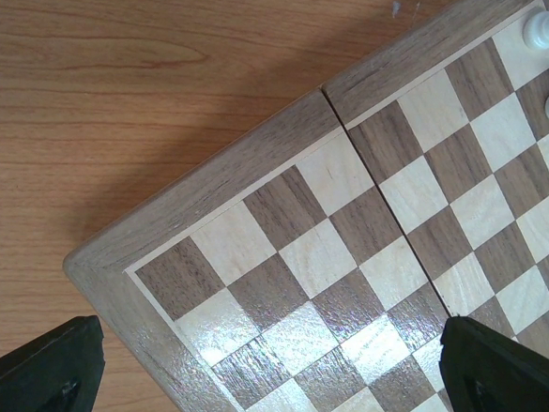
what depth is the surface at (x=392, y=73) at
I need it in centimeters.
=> 17.5 centimeters
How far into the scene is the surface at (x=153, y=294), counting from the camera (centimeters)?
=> 16.9 centimeters
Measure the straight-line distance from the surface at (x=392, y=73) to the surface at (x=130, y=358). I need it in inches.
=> 7.9 inches
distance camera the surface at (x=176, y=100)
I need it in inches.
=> 7.2 inches
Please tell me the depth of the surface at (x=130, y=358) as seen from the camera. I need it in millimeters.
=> 197 millimeters
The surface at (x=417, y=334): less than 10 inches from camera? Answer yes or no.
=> yes
